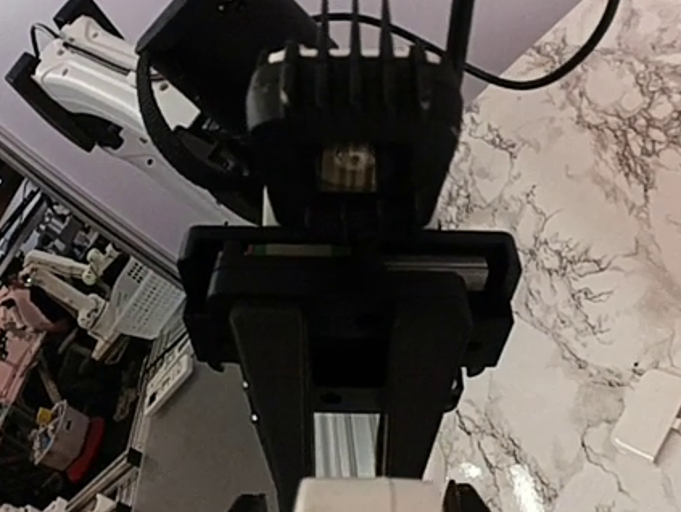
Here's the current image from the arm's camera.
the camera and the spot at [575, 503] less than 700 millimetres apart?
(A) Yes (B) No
(A)
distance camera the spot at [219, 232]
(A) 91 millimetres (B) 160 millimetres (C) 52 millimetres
(B)
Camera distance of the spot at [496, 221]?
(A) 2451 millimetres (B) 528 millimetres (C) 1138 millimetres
(B)
